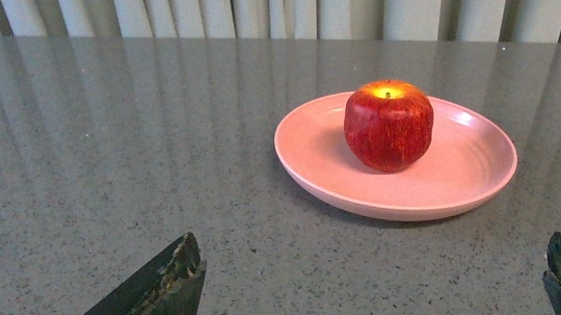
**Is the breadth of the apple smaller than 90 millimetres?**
Yes.

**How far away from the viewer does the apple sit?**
Approx. 303 millimetres.

